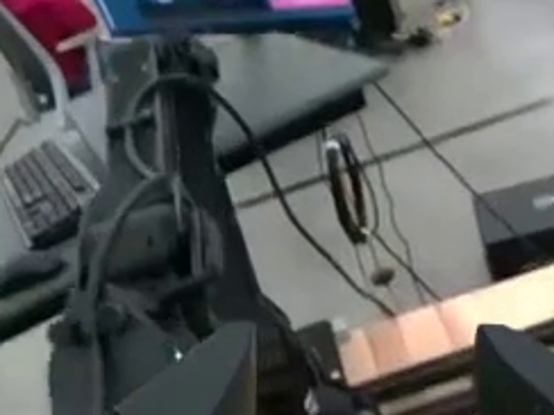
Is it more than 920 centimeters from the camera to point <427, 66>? Nope.
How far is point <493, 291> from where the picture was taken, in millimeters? Approximately 829 millimeters.
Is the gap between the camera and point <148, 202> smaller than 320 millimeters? Nope.
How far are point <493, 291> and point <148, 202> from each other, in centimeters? I get 52.0 centimeters.
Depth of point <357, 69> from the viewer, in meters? That's 1.189 meters.
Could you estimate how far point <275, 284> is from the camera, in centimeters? 258.5 centimeters or so.
